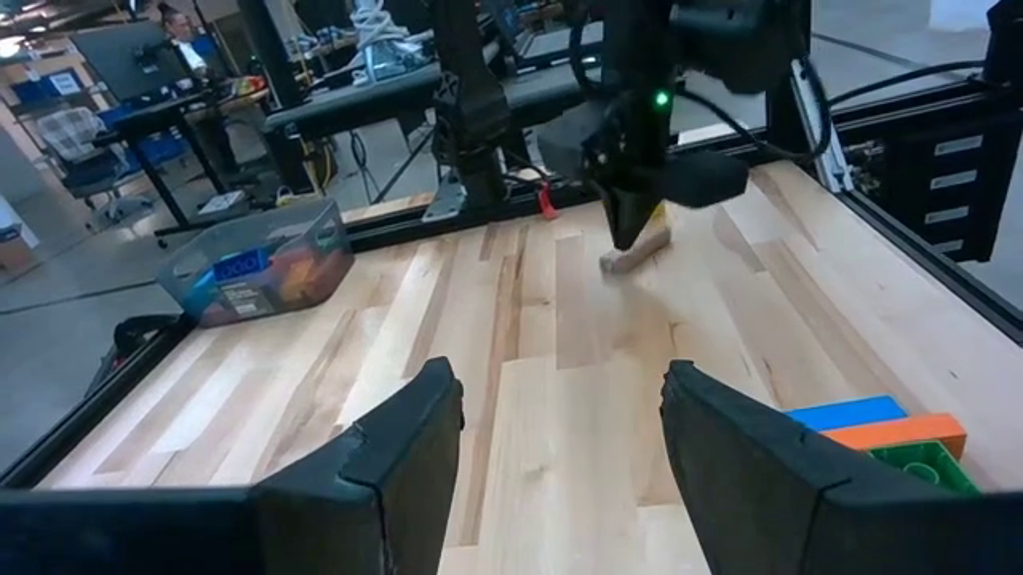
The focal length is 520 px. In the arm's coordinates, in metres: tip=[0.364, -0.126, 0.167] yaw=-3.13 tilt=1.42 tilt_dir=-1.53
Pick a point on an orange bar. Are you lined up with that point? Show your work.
Orange bar: pixel (921, 428)
Going straight down, the gripper lands: below the picture
Gap right in the picture ≈ 0.157 m
Gap up in the picture ≈ 0.097 m
Picture right, in the arm's axes = (cos(yaw), sin(yaw)) = (cos(-3.13), sin(-3.13)) = (-1.000, -0.012)
Picture up, in the arm's axes = (-sin(yaw), cos(yaw)) = (0.012, -1.000)
Move = gap right * picture right + gap up * picture up = 0.157 * (-1.000, -0.012) + 0.097 * (0.012, -1.000) = (-0.156, -0.099) m
New position = tip + move = (0.364, -0.126) + (-0.156, -0.099) = (0.208, -0.225) m
Distance to move = sqrt((-0.156)^2 + (-0.099)^2) = 0.185 m
Lined up (within 0.02 m)? 0.185 >= 0.02, so no
